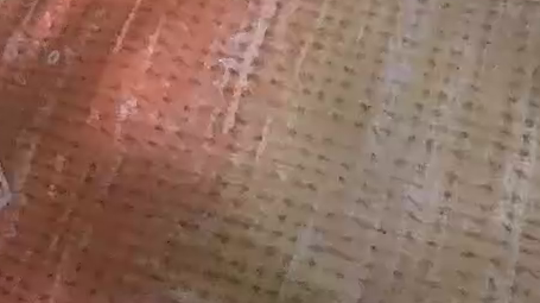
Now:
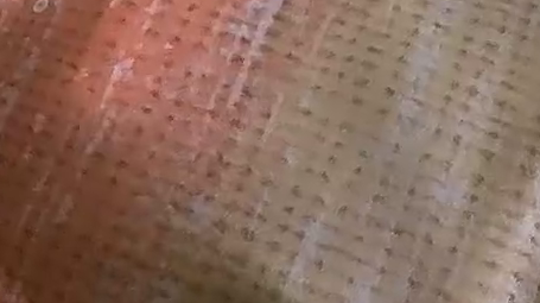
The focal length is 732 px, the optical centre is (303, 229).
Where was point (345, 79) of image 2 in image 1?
[325, 98]
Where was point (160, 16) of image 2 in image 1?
[157, 57]
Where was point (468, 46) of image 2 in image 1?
[435, 56]
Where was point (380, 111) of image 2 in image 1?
[357, 125]
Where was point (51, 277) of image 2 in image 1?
[79, 298]
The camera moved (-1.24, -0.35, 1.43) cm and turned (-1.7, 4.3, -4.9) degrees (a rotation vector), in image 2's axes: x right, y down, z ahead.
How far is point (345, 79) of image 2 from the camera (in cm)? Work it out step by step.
Match in image 1: (325, 98)
Lens distortion: small
With the camera's turn undone = (325, 98) rotated by (1.7, -4.3, 4.9) degrees = (282, 76)
Parallax in x = 282 - 345 = -63 px
Pixels from centre = 282 - 303 = -21 px
Depth = (focal length × move right - pixels from centre × move ahead) / parallax = (732 × (-1.24) - (-21) × 1.43) / (-63) = (-907.68 - (-30.03)) / (-63) = -877.65 / (-63) = 13.9 cm
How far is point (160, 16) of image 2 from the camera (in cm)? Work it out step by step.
Match in image 1: (157, 57)
Lens distortion: too large to triangulate
Depth by eye ≈ 14.7 cm
